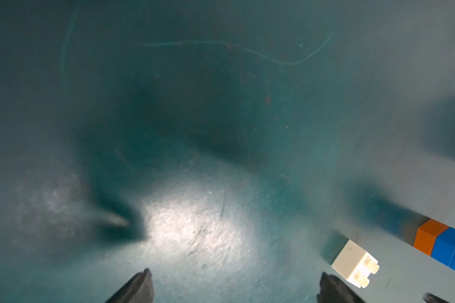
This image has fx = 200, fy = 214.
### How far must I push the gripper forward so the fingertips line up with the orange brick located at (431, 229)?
Still 135 mm.

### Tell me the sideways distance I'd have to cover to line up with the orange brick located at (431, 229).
Should be 248 mm to the right.

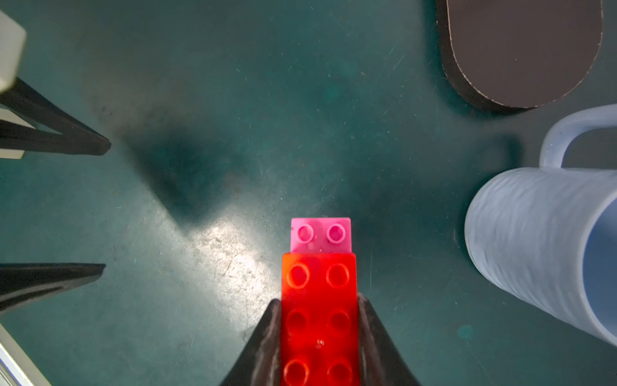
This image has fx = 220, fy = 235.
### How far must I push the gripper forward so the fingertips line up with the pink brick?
Still 10 mm.

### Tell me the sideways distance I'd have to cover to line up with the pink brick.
Should be 2 mm to the right.

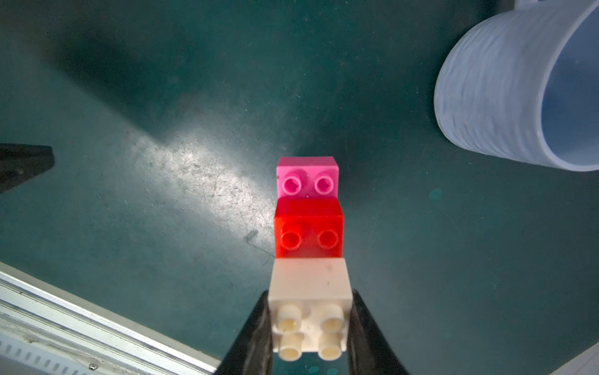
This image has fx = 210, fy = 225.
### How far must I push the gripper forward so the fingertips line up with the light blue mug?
Still 64 mm.

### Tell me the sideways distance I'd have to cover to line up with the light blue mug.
Should be 117 mm to the right.

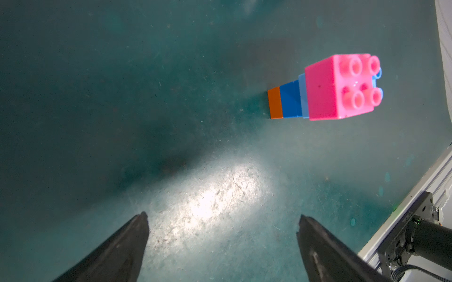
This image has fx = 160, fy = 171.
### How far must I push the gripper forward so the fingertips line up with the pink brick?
Still 22 mm.

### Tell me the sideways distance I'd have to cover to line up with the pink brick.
Should be 63 mm to the right.

